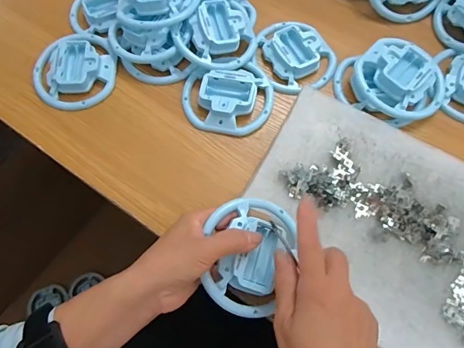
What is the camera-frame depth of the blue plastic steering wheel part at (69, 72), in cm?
47.4
